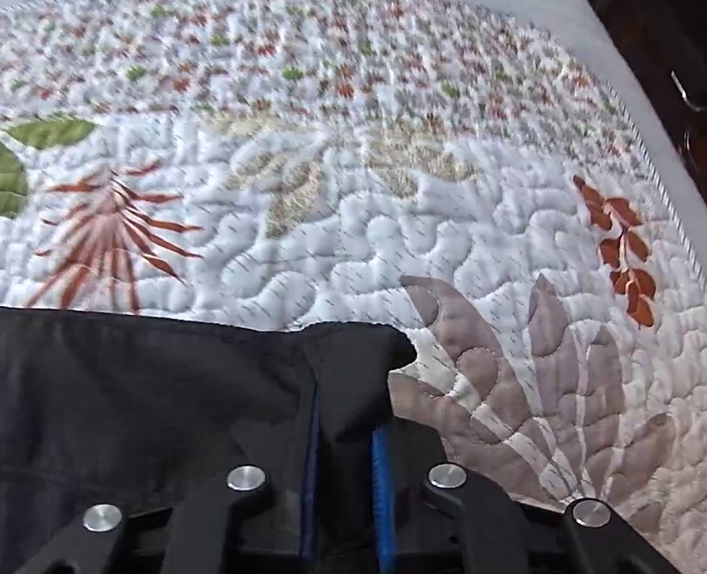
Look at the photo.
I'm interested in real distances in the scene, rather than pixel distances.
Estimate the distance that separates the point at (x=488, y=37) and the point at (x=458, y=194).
15.0 cm

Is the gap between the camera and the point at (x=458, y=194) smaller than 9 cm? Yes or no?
no

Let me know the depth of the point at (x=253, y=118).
21.4 cm

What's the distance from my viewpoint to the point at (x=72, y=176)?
17.8 cm

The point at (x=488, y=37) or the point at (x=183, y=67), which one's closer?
the point at (x=183, y=67)

